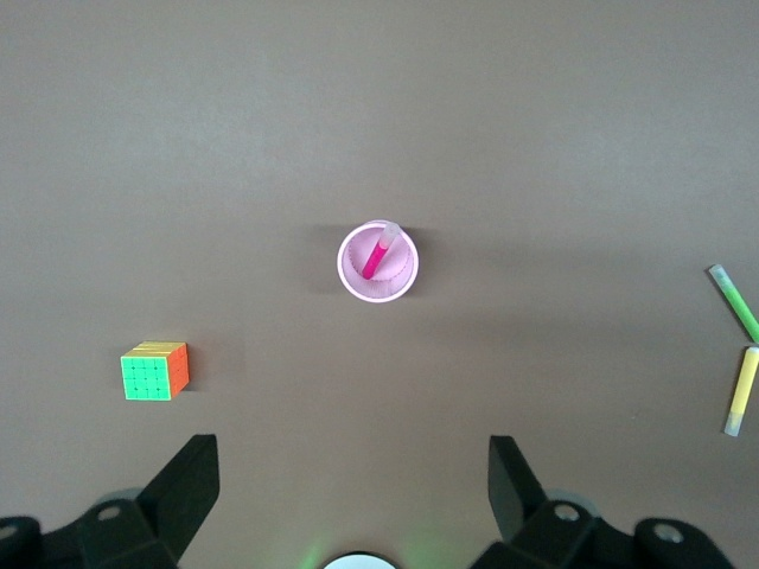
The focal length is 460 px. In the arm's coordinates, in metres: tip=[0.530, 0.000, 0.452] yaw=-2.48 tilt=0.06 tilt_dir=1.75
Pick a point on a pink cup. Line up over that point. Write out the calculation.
Pink cup: pixel (403, 279)
Where the gripper would land: (383, 297)
Gap right in the picture: about 0.024 m
Gap up in the picture: about 0.017 m
Picture right, in the arm's axes = (cos(yaw), sin(yaw)) = (cos(-2.48), sin(-2.48)) = (-0.789, -0.614)
Picture up, in the arm's axes = (-sin(yaw), cos(yaw)) = (0.614, -0.789)
Move = gap right * picture right + gap up * picture up = 0.024 * (-0.789, -0.614) + 0.017 * (0.614, -0.789) = (-0.008, -0.028) m
New position = tip + move = (0.530, 0.000) + (-0.008, -0.028) = (0.522, -0.028) m
Length of the move = sqrt((-0.008)^2 + (-0.028)^2) = 0.029 m
Lined up before the move (within 0.02 m)? 0.029 >= 0.02, so no
